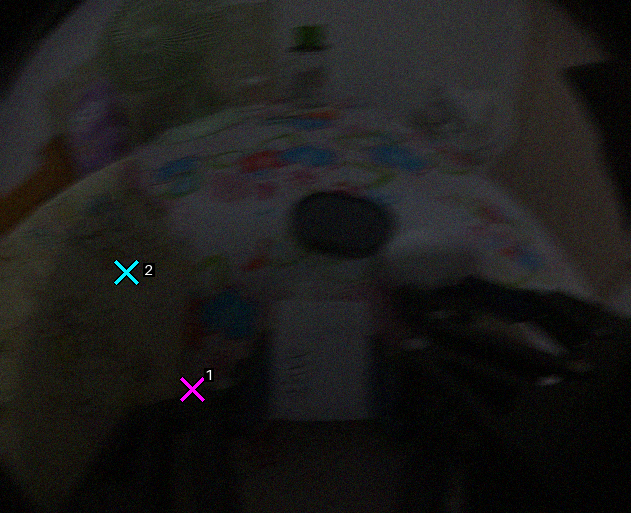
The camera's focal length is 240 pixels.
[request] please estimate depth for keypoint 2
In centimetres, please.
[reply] Close to 7.4 cm.
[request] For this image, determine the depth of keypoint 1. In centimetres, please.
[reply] 11.1 cm, roughly.
